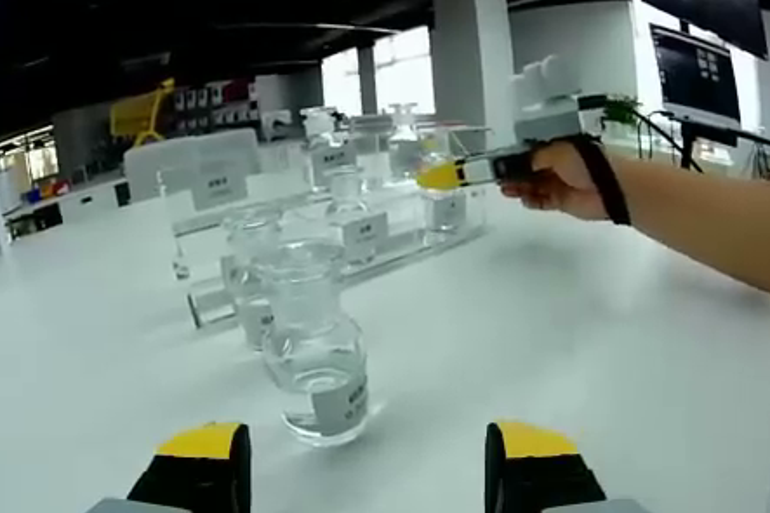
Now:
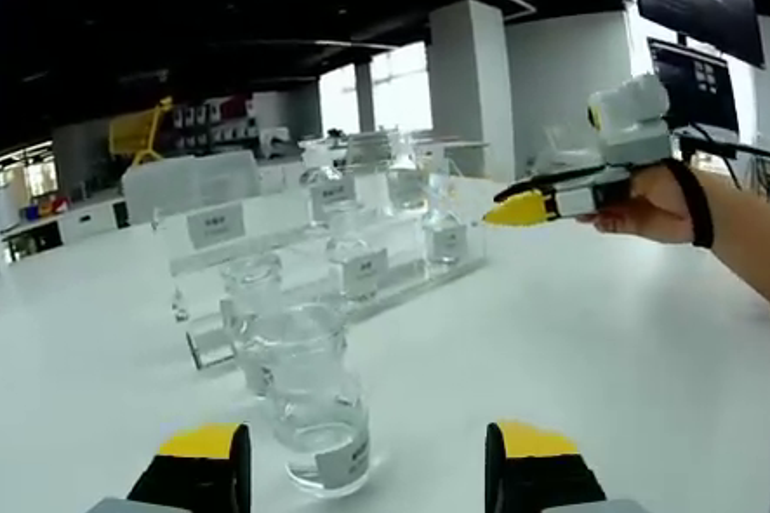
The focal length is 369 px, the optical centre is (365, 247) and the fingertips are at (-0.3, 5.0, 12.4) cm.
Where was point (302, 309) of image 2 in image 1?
[301, 245]
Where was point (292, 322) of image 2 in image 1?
[290, 254]
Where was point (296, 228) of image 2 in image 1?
[298, 194]
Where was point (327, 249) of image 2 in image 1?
[328, 213]
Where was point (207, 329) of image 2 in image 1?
[209, 291]
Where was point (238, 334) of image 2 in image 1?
[239, 287]
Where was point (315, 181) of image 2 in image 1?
[316, 148]
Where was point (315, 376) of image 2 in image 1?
[312, 309]
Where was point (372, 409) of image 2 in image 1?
[370, 356]
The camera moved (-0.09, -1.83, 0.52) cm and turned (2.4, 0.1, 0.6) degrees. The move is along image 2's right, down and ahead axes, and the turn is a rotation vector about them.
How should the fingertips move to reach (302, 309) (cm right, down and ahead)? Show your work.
Match in image 1: (301, 245)
Lens distortion: small
Corrected for the turn = (301, 245) rotated by (-2.4, -0.1, -0.6) degrees = (300, 261)
Disparity in y = 261 - 309 = -48 px
Pixels from centre = 261 - 247 = 14 px
Depth = (focal length * move down - pixels from centre * move ahead) / disparity = (369 * (-1.83) - 14 * 0.52) / (-48) = (-675.27 - 7.28) / (-48) = -682.55 / (-48) = 14.2 cm
Right of the camera = (x - centre x) * depth / focal length = (302 - 365) * 14.2 / 369 = -2.4 cm
Down from the camera = (y - centre y) * depth / focal length = (309 - 247) * 14.2 / 369 = 2.4 cm
Offset = (right, down, depth) - fingertips = (-2.4, 2.4, 14.2) - (-0.3, 5.0, 12.4) = (-2.1, -2.6, 1.8) cm
Between the fingers? no
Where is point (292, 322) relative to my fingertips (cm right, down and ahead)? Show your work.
Match in image 1: (290, 254)
Lens distortion: small
Corrected for the turn = (290, 254) rotated by (-2.4, -0.1, -0.6) degrees = (289, 270)
Disparity in y = 270 - 322 = -52 px
Pixels from centre = 270 - 247 = 23 px
Depth = (focal length * move down - pixels from centre * move ahead) / disparity = (369 * (-1.83) - 23 * 0.52) / (-52) = (-675.27 - 11.96) / (-52) = -687.23 / (-52) = 13.2 cm
Right of the camera = (x - centre x) * depth / focal length = (292 - 365) * 13.2 / 369 = -2.6 cm
Down from the camera = (y - centre y) * depth / focal length = (322 - 247) * 13.2 / 369 = 2.7 cm
Offset = (right, down, depth) - fingertips = (-2.6, 2.7, 13.2) - (-0.3, 5.0, 12.4) = (-2.3, -2.3, 0.8) cm
Between the fingers? no
